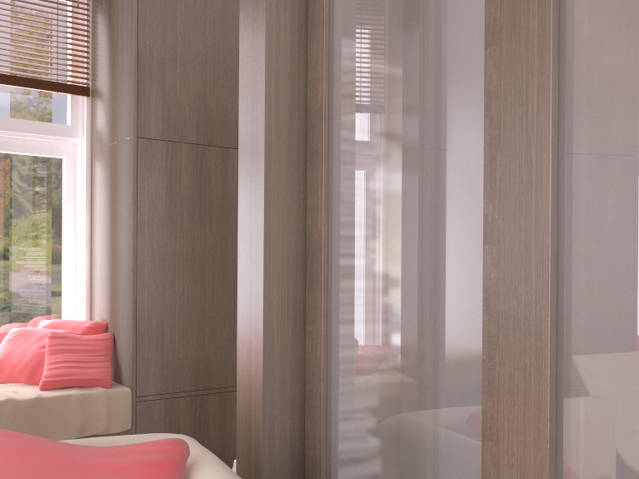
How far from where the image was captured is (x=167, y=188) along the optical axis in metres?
3.85

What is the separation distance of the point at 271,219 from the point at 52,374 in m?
2.33

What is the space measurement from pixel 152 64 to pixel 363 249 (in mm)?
2639

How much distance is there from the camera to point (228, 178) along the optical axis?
13.4 feet

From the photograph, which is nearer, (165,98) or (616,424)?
(616,424)

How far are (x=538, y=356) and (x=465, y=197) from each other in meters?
0.34

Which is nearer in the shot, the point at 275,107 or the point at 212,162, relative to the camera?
the point at 275,107

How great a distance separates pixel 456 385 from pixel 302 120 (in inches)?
32.5

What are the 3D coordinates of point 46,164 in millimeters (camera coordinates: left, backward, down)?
(1547, -4187, -423)

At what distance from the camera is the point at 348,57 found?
1620 millimetres

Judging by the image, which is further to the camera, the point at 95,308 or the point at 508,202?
the point at 95,308

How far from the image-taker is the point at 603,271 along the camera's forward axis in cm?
88

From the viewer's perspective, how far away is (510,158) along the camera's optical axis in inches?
40.2

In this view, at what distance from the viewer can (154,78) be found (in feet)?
12.6

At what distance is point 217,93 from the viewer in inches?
159

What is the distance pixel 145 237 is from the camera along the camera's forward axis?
377 centimetres

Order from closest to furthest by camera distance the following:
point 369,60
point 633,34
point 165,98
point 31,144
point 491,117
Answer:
point 633,34 < point 491,117 < point 369,60 < point 165,98 < point 31,144

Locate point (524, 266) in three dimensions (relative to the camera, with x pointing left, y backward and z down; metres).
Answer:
(-0.27, -0.99, 0.04)

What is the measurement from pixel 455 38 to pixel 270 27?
641 mm

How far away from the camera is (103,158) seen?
160 inches

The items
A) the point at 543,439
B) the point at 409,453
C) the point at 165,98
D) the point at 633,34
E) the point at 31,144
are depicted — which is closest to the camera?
the point at 633,34

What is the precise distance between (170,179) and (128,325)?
784mm

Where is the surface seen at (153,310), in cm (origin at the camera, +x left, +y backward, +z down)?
(85, -378, 36)
